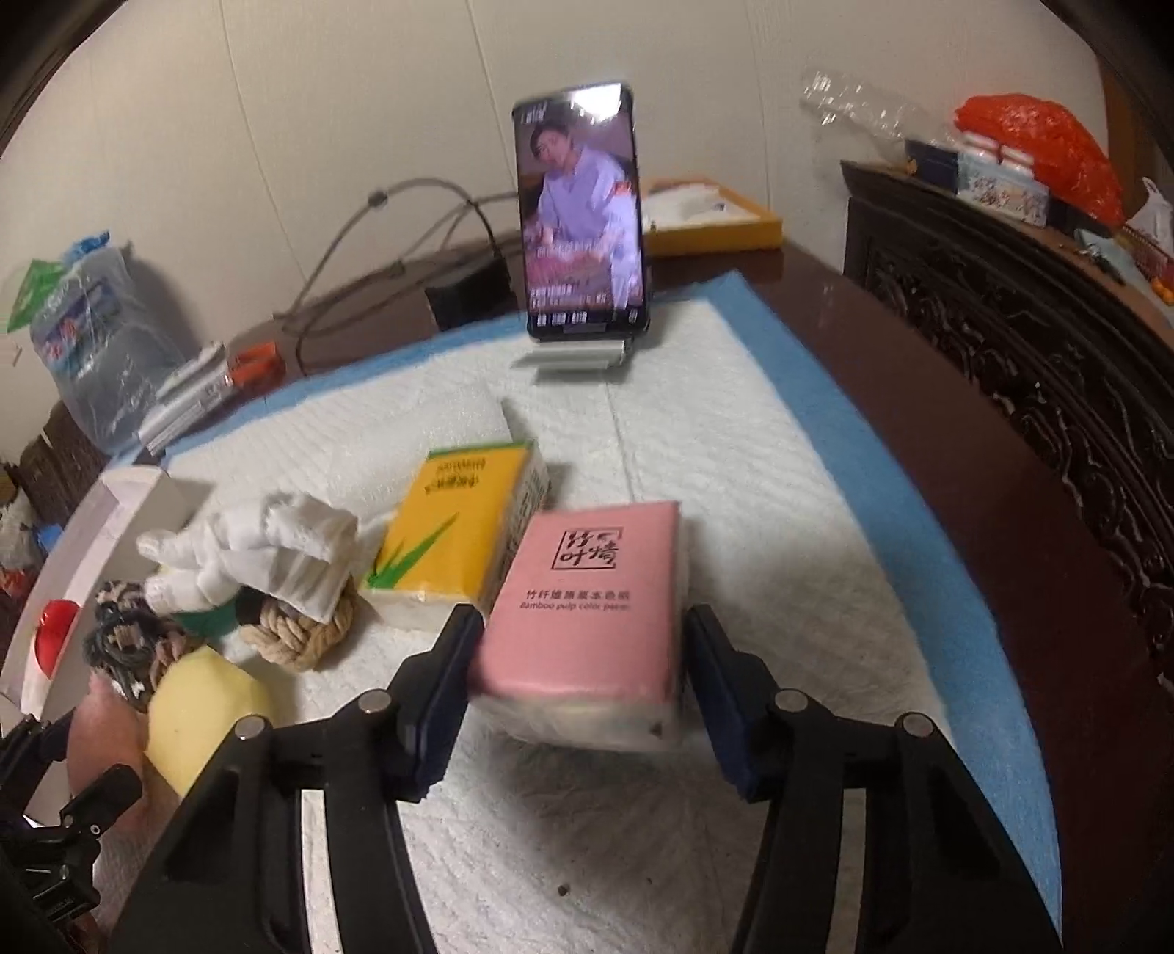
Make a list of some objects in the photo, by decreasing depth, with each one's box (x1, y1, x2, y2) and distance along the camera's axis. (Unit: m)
yellow tray: [643, 176, 783, 258]; 0.341 m
white phone stand: [513, 338, 632, 372]; 0.238 m
smartphone: [512, 83, 649, 341]; 0.235 m
white absorbent pad: [169, 276, 1059, 954]; 0.145 m
yellow tissue pack: [362, 441, 550, 630]; 0.143 m
beige rope knot: [239, 583, 357, 673]; 0.131 m
white glove: [137, 493, 357, 622]; 0.127 m

